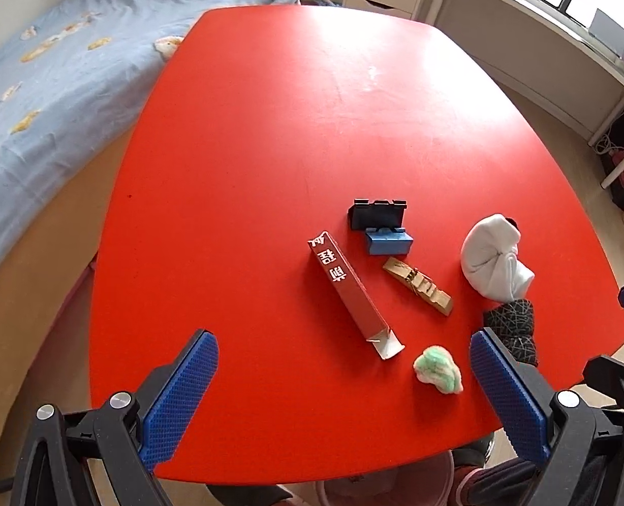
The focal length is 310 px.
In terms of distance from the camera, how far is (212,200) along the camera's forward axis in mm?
235

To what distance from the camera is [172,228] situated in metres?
0.220

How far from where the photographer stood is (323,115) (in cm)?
30.3

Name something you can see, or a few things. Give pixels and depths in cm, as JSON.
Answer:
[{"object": "flattened red carton", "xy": [350, 293], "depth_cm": 19.3}, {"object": "crumpled green-and-white wad", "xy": [438, 369], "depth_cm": 16.9}, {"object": "wooden clothespin", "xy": [416, 287], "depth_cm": 20.8}, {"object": "rolled white sock", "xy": [493, 263], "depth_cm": 20.0}, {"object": "red table", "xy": [289, 108], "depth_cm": 30.4}]

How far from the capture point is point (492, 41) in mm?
1331

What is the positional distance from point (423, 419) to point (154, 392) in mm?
161

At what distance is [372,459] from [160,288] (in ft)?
0.572

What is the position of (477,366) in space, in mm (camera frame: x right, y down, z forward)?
(59, 42, 97)

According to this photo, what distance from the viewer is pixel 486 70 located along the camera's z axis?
150.5 cm

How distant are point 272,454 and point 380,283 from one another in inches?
5.30

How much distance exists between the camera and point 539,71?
4.235 feet

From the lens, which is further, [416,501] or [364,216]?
[416,501]

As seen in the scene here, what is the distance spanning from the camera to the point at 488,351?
90 mm

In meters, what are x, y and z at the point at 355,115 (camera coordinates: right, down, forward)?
(0.044, -0.147, 0.309)

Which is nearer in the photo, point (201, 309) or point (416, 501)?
point (201, 309)

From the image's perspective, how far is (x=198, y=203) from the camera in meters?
0.233

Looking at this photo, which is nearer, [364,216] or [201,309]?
[201,309]

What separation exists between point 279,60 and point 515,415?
43.5 centimetres
